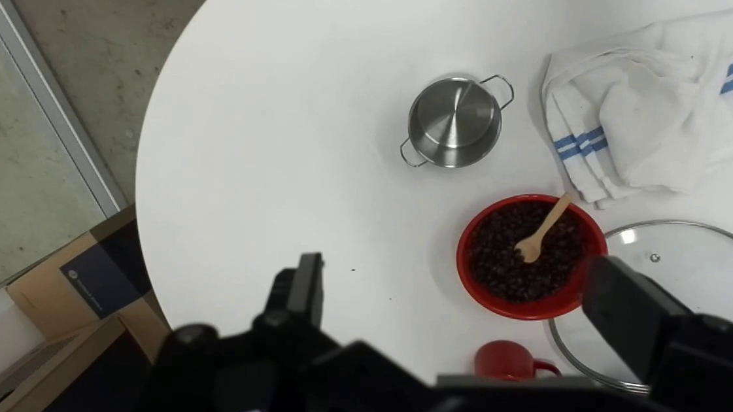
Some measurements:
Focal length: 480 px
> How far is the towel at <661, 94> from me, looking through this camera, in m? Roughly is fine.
roughly 0.46 m
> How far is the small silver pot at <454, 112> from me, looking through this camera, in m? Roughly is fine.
roughly 0.53 m
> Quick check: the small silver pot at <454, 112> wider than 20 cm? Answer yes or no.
no
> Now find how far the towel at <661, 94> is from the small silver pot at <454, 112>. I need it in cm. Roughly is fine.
roughly 20 cm
